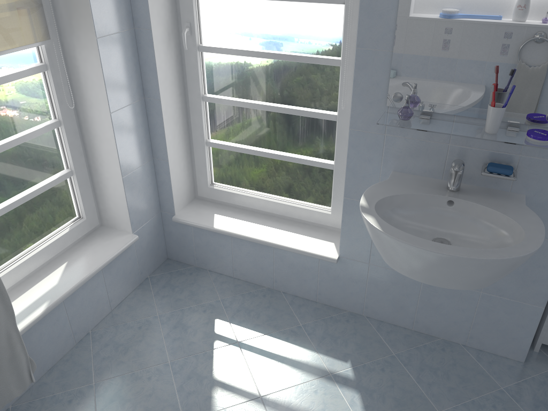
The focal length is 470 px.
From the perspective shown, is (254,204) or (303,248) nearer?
(303,248)

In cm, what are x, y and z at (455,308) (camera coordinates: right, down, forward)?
(84, 48, 221)

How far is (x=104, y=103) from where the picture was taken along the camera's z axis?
85.5 inches

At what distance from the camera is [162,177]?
8.50ft

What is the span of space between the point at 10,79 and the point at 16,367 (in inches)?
45.4

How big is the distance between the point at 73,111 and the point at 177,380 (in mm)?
1328

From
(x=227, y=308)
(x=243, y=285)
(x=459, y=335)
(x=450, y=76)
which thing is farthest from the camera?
(x=243, y=285)

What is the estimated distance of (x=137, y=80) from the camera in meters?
2.31

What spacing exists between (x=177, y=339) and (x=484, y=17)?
6.21 ft

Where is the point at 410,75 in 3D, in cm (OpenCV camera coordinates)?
(52, -49, 180)

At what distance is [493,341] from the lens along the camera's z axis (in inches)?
86.8

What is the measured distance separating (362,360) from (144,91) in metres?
1.68

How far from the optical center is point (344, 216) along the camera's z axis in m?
2.22

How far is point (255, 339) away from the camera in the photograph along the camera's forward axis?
7.62ft

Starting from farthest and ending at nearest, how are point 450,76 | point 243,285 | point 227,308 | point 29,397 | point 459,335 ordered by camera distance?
point 243,285 → point 227,308 → point 459,335 → point 29,397 → point 450,76

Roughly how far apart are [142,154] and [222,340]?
103 centimetres

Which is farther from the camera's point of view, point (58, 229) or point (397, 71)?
point (58, 229)

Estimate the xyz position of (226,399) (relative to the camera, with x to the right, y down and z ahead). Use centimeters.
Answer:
(-20, 83, 203)

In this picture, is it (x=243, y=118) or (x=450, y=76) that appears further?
(x=243, y=118)

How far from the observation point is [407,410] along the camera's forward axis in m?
1.98

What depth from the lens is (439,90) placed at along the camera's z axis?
1780 millimetres

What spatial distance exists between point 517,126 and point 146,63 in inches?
64.7

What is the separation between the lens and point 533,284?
6.53 ft
